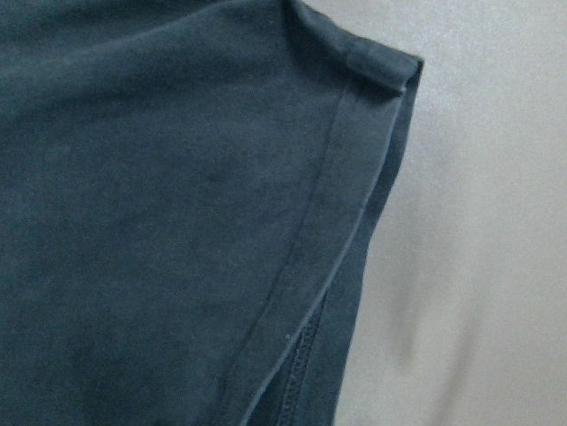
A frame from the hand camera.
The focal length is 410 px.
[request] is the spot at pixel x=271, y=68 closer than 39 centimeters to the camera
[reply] yes
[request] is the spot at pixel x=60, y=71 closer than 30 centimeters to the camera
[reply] yes
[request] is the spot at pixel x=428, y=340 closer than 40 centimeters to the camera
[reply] yes
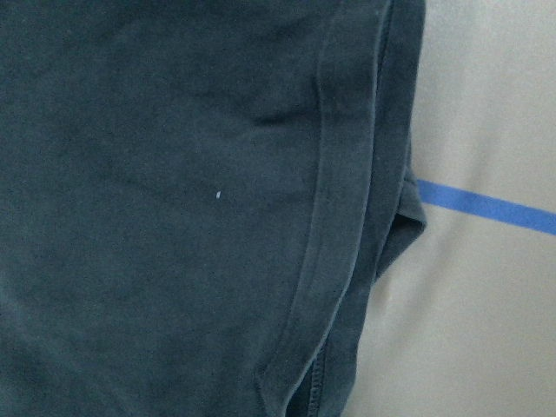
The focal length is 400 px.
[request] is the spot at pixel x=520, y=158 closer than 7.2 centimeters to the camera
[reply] no
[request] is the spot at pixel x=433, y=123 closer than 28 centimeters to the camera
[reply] yes
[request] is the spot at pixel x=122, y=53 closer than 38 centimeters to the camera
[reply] yes
